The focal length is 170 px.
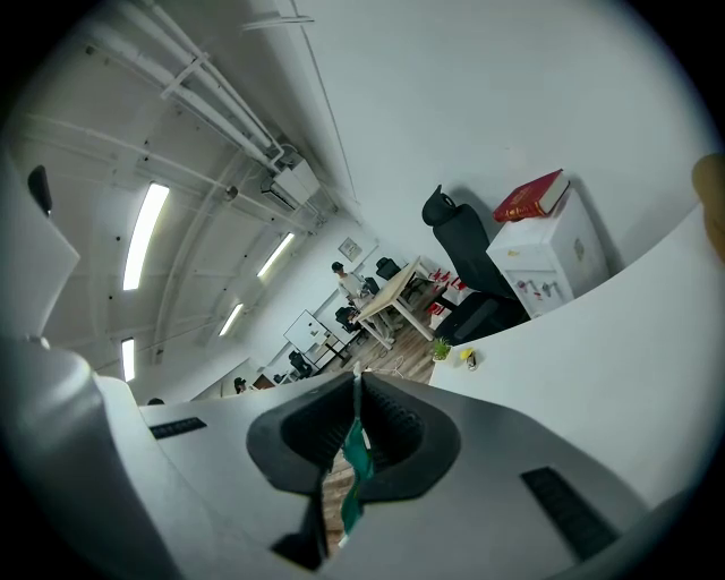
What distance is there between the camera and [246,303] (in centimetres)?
490.7

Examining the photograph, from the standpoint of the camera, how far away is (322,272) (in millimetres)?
5015

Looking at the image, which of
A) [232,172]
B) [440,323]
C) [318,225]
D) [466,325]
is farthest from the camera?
[318,225]

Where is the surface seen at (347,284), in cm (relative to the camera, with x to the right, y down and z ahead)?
(-24.2, -6.5, 325.8)

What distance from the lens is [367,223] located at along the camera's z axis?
3867 millimetres

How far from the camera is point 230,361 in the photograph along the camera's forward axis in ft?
15.542

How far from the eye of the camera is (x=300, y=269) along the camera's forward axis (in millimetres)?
5021

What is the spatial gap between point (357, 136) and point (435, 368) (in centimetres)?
159.7

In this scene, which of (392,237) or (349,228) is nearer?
(392,237)

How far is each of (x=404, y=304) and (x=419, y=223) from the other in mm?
1905

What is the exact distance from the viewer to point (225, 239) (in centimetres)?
275.9

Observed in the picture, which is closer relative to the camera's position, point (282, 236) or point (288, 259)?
point (282, 236)

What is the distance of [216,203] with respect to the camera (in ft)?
6.609

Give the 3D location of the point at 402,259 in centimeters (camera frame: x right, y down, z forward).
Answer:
(109.6, -72.6, 429.0)

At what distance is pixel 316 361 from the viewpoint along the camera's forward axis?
5259mm

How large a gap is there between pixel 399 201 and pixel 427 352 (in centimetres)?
169.9

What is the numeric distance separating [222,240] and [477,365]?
390.5cm

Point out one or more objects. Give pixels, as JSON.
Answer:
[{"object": "pouch", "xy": [356, 451]}]
